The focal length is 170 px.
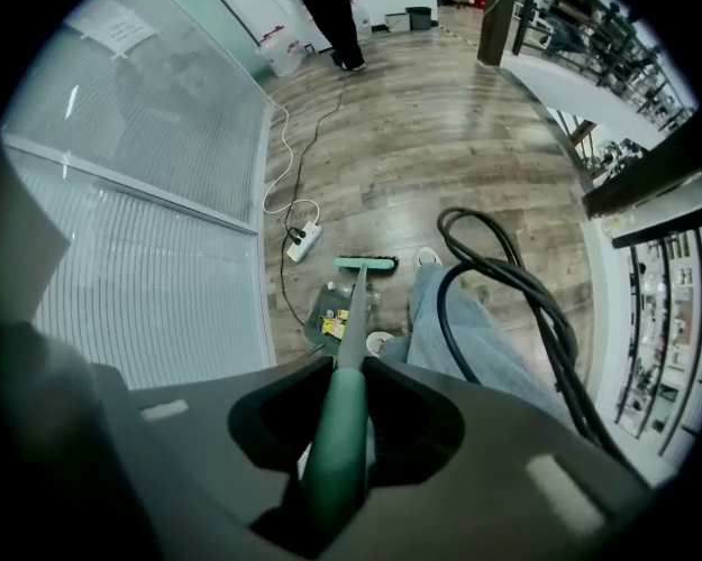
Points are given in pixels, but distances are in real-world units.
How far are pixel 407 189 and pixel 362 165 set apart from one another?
0.904 ft

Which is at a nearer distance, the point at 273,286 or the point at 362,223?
the point at 362,223

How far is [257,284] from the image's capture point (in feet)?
2.888

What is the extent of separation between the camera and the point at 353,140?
810mm

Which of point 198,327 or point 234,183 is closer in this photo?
point 198,327

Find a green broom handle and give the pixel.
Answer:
[338,428]

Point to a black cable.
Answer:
(521, 285)

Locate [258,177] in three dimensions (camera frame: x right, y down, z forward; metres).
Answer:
(-0.617, -0.686, 0.955)

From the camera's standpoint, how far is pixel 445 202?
2.182ft

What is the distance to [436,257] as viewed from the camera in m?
0.661

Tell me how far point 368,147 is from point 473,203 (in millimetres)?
608

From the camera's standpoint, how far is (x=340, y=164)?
0.821m

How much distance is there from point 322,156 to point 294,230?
1.595 feet

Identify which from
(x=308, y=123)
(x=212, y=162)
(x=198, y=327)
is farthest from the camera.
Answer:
(x=308, y=123)

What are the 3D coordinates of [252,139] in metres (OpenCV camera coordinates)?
(-0.702, -0.997, 0.895)

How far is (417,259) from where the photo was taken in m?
0.688

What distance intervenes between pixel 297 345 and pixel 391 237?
0.712m

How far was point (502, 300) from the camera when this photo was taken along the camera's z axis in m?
0.579

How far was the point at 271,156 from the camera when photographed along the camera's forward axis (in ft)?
3.235
